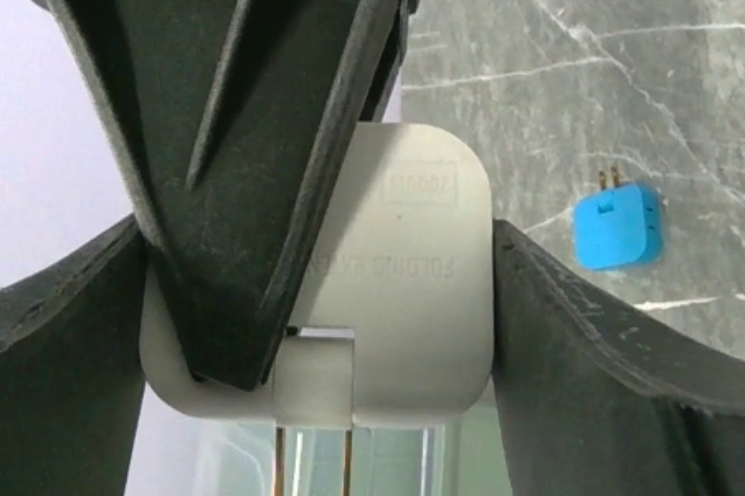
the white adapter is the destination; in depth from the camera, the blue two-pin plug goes closer
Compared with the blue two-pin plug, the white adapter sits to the left in the photo.
